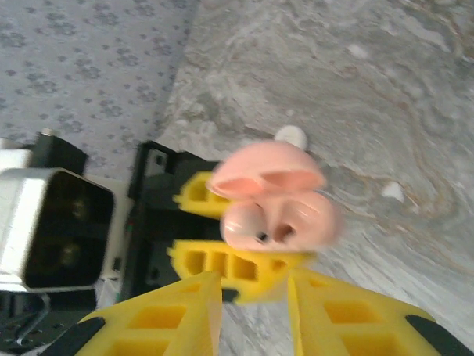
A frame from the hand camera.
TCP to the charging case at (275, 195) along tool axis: 3 cm
